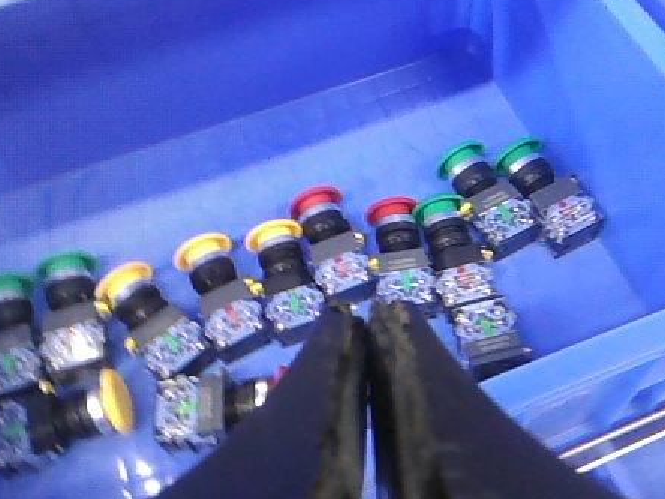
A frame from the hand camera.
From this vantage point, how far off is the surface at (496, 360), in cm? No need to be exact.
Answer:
The depth is 42 centimeters.
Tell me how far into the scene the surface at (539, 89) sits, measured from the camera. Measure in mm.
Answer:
Close to 486 millimeters.
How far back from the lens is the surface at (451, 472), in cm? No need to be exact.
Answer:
7 centimeters from the camera.
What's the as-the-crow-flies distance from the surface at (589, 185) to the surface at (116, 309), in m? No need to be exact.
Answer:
Roughly 0.31 meters.
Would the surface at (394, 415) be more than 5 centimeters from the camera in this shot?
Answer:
yep
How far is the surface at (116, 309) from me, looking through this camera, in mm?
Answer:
It's about 470 millimeters away.
